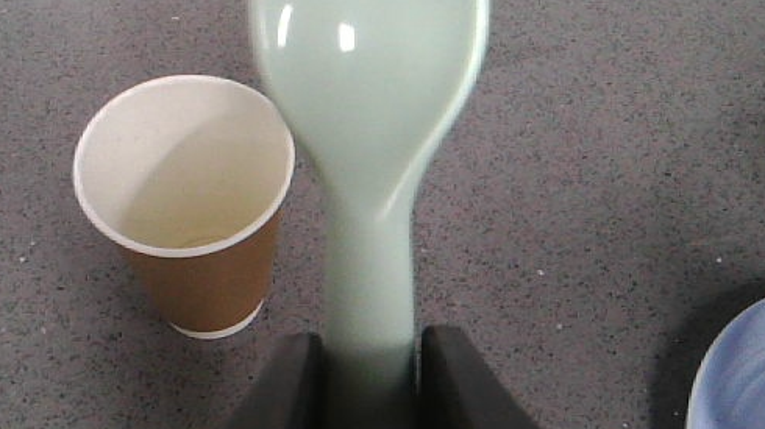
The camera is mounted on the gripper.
(1) I'm curious how wide the cup at (185, 159) is. [m]
Solution: Around 0.081 m across.
(2) What is the depth value of the cup at (185, 159) (m)?
Solution: The cup at (185, 159) sits about 0.365 m away.
